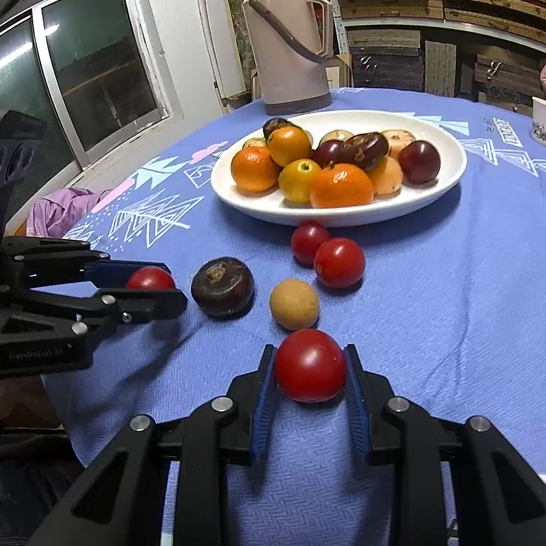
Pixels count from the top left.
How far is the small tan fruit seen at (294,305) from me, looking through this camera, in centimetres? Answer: approx. 14.1 centimetres
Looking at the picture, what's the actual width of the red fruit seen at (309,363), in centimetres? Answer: approx. 2.9 centimetres
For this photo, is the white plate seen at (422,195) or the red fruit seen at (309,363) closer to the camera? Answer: the red fruit
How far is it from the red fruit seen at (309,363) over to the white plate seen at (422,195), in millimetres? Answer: approx. 133 millimetres
